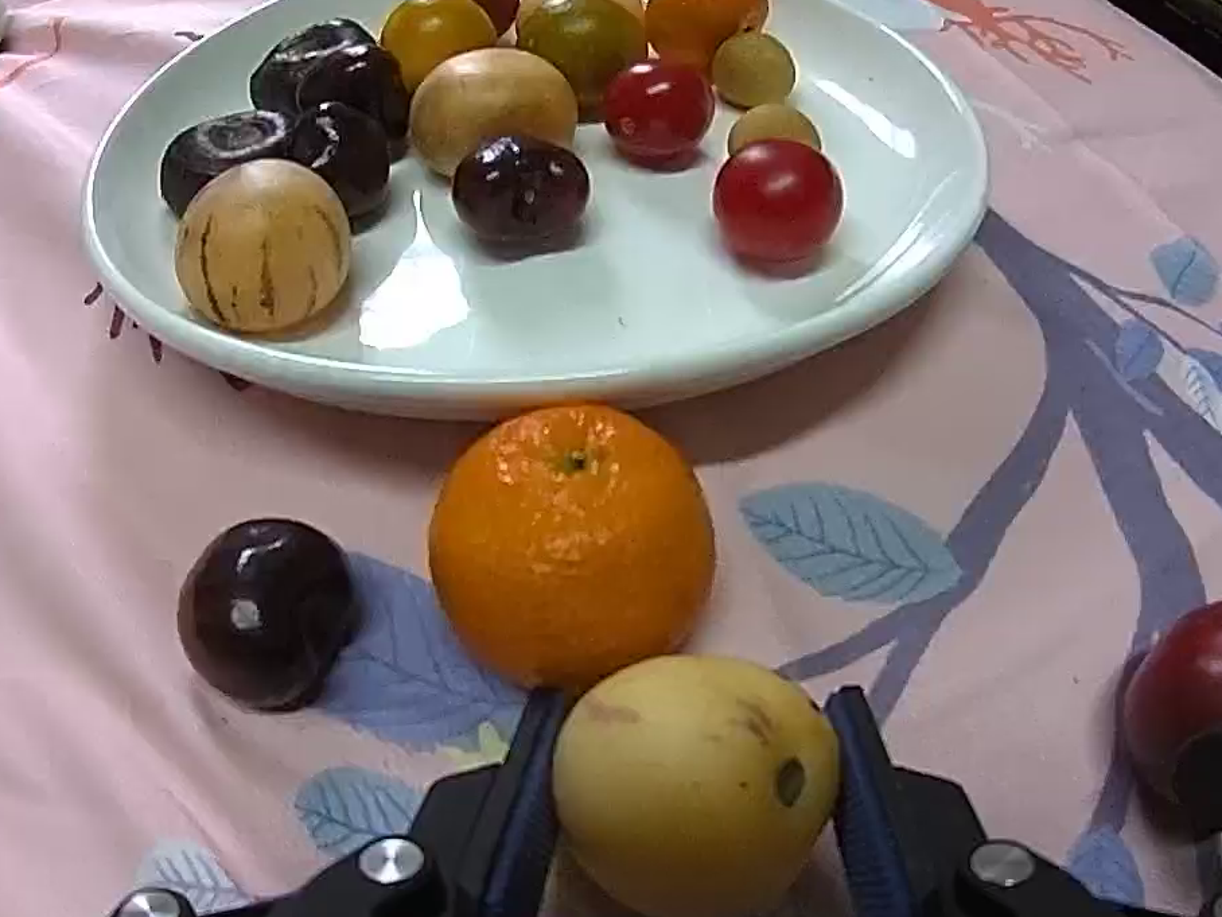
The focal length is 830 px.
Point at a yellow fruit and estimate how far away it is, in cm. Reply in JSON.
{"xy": [696, 773], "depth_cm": 9.2}
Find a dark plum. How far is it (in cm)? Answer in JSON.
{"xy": [271, 591], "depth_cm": 11.9}
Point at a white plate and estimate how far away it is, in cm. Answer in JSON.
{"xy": [637, 318], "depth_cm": 18.8}
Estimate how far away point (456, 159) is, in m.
0.201
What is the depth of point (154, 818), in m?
0.112
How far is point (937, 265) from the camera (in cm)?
16.5
